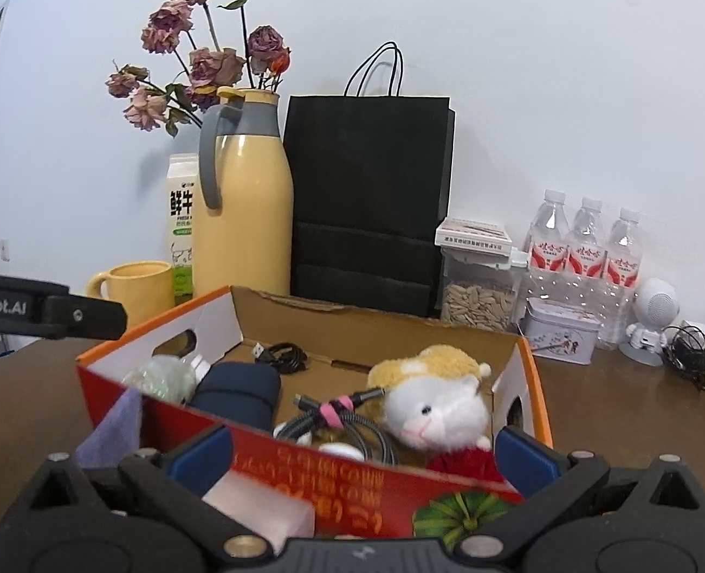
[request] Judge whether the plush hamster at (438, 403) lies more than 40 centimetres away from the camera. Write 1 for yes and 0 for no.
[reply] 0
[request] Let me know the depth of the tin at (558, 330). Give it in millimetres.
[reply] Approximately 484 millimetres
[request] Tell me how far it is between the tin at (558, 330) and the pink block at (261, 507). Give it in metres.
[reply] Approximately 0.445 metres
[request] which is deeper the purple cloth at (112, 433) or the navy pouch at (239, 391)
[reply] The navy pouch
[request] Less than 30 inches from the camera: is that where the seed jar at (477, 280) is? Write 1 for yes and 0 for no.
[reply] 1
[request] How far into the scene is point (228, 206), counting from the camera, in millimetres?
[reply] Approximately 466 millimetres
